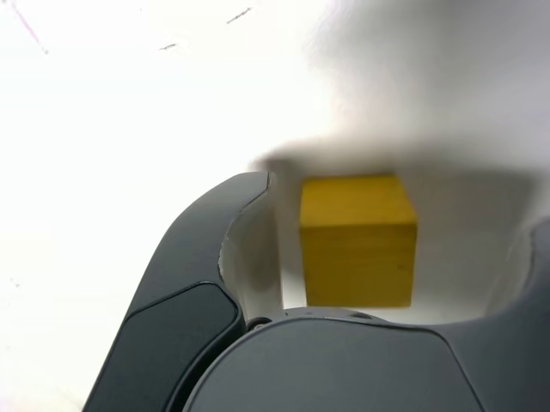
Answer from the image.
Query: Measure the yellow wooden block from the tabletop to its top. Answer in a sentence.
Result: It's 4.0 centimeters tall.
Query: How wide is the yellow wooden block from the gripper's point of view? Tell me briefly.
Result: roughly 4.0 centimeters
